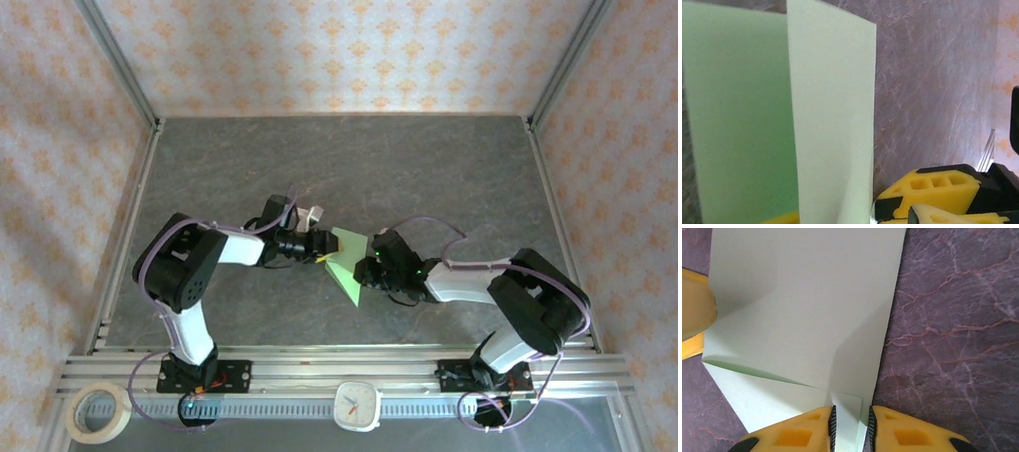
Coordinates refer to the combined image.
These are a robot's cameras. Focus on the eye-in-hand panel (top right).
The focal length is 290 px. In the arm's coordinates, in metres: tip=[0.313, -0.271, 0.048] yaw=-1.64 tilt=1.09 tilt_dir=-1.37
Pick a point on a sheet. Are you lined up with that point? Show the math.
Sheet: at (742, 104)
Where the gripper would land, going straight down: (844, 213)
Error right in the picture ≈ -0.017 m
Error up in the picture ≈ 0.038 m
Picture right, in the arm's axes = (cos(yaw), sin(yaw)) = (cos(-1.64), sin(-1.64)) = (-0.069, -0.998)
Picture up, in the arm's axes = (-sin(yaw), cos(yaw)) = (0.998, -0.069)
Move = error right × picture right + error up × picture up = -0.017 × (-0.069, -0.998) + 0.038 × (0.998, -0.069) = (0.039, 0.014) m
Target = tip + move = (0.313, -0.271) + (0.039, 0.014) = (0.352, -0.257) m
Length of the move = √(0.039² + 0.014²) = 0.041 m
Lined up (within 0.02 m)? 0.041 ≥ 0.02, so no
